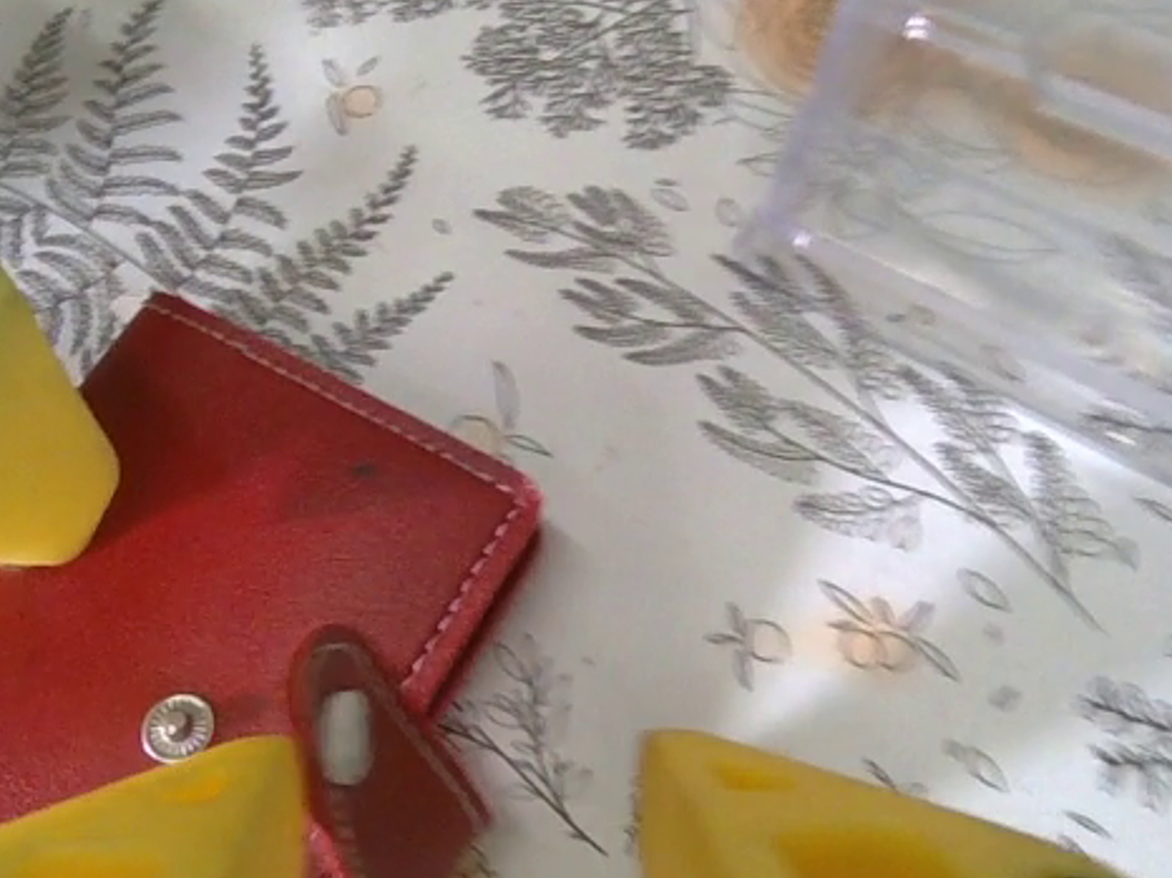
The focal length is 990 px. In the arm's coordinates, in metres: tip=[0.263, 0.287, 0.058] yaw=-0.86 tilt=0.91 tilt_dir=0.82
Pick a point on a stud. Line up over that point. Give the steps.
Stud: pixel (174, 728)
Spot straight below the gripper: (515, 815)
Gap right in the image ≈ -0.040 m
Gap up in the image ≈ 0.010 m
Image right, in the arm's axes = (cos(yaw), sin(yaw)) = (cos(-0.86), sin(-0.86)) = (0.652, -0.758)
Image up, in the arm's axes = (-sin(yaw), cos(yaw)) = (0.758, 0.652)
Move = gap right * image right + gap up * image up = -0.040 * (0.652, -0.758) + 0.010 * (0.758, 0.652) = (-0.019, 0.037) m
Goal = tip + move = (0.263, 0.287) + (-0.019, 0.037) = (0.244, 0.324) m
Length of the move = sqrt((-0.019)^2 + 0.037^2) = 0.042 m
Lined up before moving (within 0.02 m)? 0.042 >= 0.02, so no
